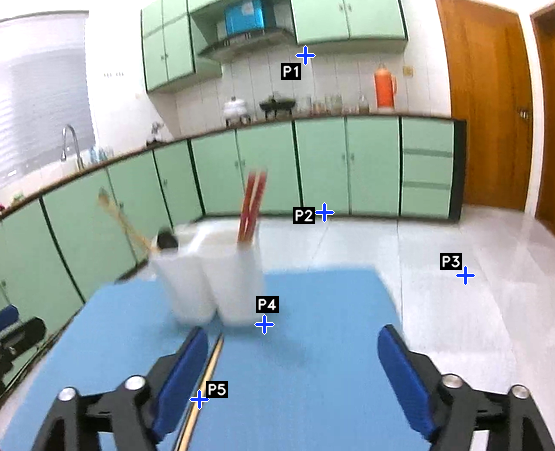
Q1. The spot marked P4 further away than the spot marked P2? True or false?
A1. False

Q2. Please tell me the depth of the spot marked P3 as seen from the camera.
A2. Roughly 1.073 metres

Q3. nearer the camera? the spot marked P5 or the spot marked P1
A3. The spot marked P5

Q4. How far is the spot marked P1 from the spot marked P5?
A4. Roughly 2.438 metres

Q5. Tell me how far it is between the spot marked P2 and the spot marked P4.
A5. Roughly 1.666 metres

